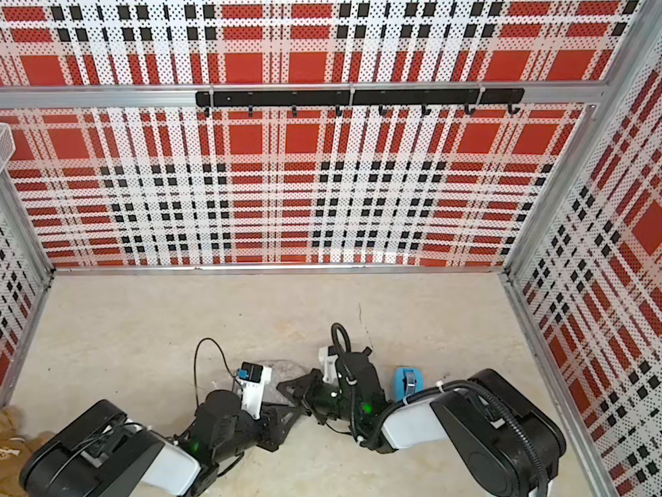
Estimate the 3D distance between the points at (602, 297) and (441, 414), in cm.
61.1
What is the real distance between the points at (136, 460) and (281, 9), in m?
0.74
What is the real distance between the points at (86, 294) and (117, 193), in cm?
27.1
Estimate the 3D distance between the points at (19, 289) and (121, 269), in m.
0.25
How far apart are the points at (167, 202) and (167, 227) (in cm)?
7.2
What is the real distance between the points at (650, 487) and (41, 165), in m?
1.31
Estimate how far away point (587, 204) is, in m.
1.01
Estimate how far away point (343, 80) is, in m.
0.92
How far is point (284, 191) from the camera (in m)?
1.13
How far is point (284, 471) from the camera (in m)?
0.91
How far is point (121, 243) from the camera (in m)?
1.24
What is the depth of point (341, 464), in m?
0.92
